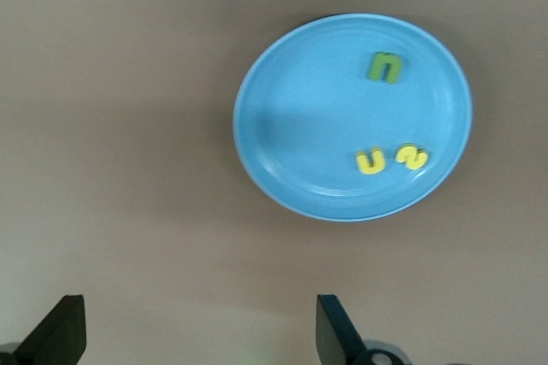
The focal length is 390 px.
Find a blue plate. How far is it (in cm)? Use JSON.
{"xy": [305, 140], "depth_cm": 36.5}
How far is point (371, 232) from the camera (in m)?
0.410
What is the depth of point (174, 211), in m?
0.443
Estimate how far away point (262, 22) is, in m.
0.327
